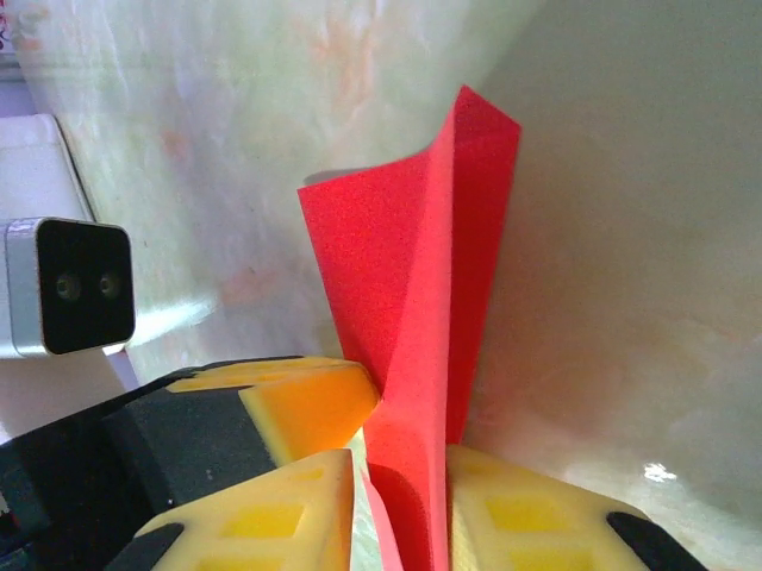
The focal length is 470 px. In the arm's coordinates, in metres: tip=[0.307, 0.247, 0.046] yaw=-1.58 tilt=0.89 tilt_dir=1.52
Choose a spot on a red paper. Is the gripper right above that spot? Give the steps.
Red paper: pixel (406, 231)
Where the gripper would land: (499, 399)
Gap right in the picture ≈ -0.030 m
Gap up in the picture ≈ 0.037 m
Picture right, in the arm's axes = (cos(yaw), sin(yaw)) = (cos(-1.58), sin(-1.58)) = (-0.009, -1.000)
Picture up, in the arm's axes = (-sin(yaw), cos(yaw)) = (1.000, -0.009)
Move = gap right · picture right + gap up · picture up = -0.030 · (-0.009, -1.000) + 0.037 · (1.000, -0.009) = (0.037, 0.030) m
Target = tip + move = (0.307, 0.247) + (0.037, 0.030) = (0.344, 0.277) m
Length of the move = √(0.037² + 0.030²) = 0.048 m
Lined up (within 0.02 m)? 0.048 ≥ 0.02, so no
